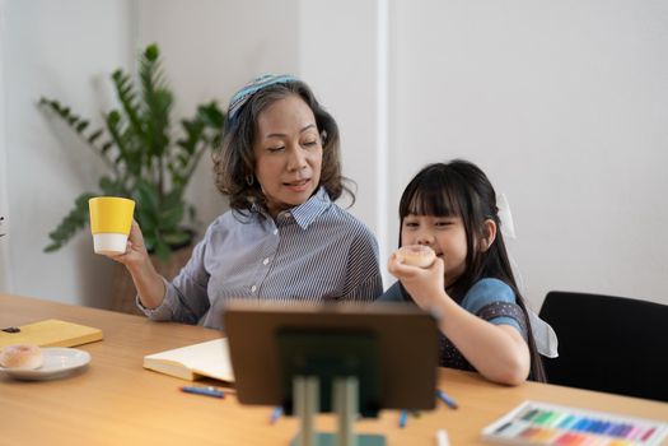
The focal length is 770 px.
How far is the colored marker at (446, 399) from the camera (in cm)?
130.7
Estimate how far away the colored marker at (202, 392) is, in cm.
139.0
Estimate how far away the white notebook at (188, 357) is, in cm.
152.1
